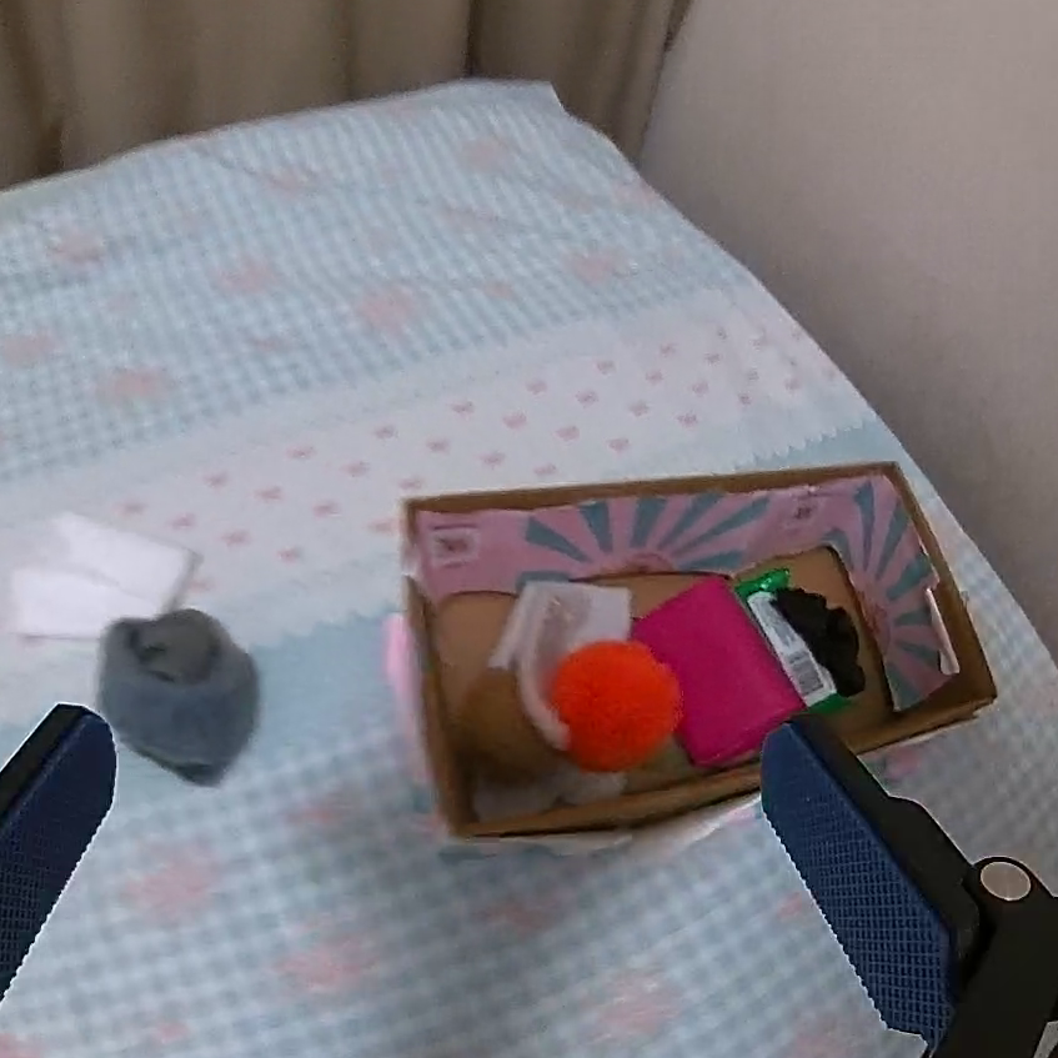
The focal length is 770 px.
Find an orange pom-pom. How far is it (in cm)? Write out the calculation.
Position in the image: (616, 698)
Endpoints: (596, 642), (637, 763)
Size in pixels = √((637 − 596)² + (763 − 642)²) = 128 px
Physical size ≈ 7.0 cm
Depth = focal length × physical size / size in pixels = 770 × 7.0 / 128 = 42.1 cm
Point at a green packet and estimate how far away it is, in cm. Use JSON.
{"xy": [755, 591], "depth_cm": 43.8}
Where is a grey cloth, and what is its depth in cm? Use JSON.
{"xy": [179, 692], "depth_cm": 38.9}
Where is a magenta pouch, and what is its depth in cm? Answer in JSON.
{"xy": [700, 636], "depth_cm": 40.9}
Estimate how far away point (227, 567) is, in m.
0.499
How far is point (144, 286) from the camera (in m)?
0.625
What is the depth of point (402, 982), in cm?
37.2
